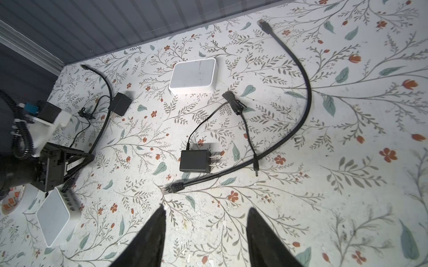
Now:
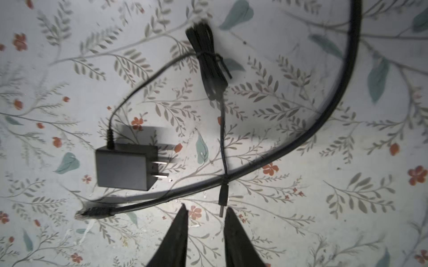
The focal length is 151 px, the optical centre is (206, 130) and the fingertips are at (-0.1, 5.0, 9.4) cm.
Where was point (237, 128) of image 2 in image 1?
[255, 138]
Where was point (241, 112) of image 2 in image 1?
[256, 130]
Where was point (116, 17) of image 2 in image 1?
[195, 99]
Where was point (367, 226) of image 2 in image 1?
[370, 199]
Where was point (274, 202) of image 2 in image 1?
[288, 184]
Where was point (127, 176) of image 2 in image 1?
[196, 161]
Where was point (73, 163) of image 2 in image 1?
[163, 168]
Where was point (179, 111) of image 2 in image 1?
[223, 133]
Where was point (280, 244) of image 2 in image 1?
[302, 221]
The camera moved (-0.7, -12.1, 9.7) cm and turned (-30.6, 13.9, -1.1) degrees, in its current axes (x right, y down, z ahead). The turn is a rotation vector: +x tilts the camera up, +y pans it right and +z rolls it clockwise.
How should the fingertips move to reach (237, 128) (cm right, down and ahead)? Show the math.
Same point in image 1: (255, 138)
Lens distortion: small
With the camera's turn undone = (255, 138) rotated by (30.6, -13.9, 1.1) degrees = (220, 53)
Shift in y = 53 - 128 = -75 px
Pixels from centre = 53 - 130 = -77 px
Depth = (focal length · move down - pixels from centre · move ahead) / shift = (151 · (-12.1) - (-77) · 9.7) / (-75) = (-1827.1 - (-746.9)) / (-75) = -1080.2 / (-75) = 14.4 cm
Right of the camera = (x - centre x) · depth / focal length = (237 - 206) · 14.4 / 151 = 3.0 cm
Down from the camera = (y - centre y) · depth / focal length = (128 - 130) · 14.4 / 151 = -0.2 cm
From the fingertips = (right, down, depth) - fingertips = (3.0, -0.2, 14.4) - (-0.1, 5.0, 9.4) = (3.1, -5.2, 5.0) cm
Would closing now pinch that exact spot? no
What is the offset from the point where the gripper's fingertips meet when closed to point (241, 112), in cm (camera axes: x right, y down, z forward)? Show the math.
Same point in image 1: (256, 130)
Lens distortion: small
With the camera's turn undone = (256, 130) rotated by (30.6, -13.9, 1.1) degrees = (222, 44)
Shift in y = 44 - 112 = -68 px
Pixels from centre = 44 - 130 = -86 px
Depth = (focal length · move down - pixels from centre · move ahead) / shift = (151 · (-12.1) - (-86) · 9.7) / (-68) = (-1827.1 - (-834.2)) / (-68) = -992.9 / (-68) = 14.6 cm
Right of the camera = (x - centre x) · depth / focal length = (241 - 206) · 14.6 / 151 = 3.4 cm
Down from the camera = (y - centre y) · depth / focal length = (112 - 130) · 14.6 / 151 = -1.7 cm
From the fingertips = (right, down, depth) - fingertips = (3.4, -1.7, 14.6) - (-0.1, 5.0, 9.4) = (3.5, -6.7, 5.2) cm
Would closing now pinch that exact spot? no
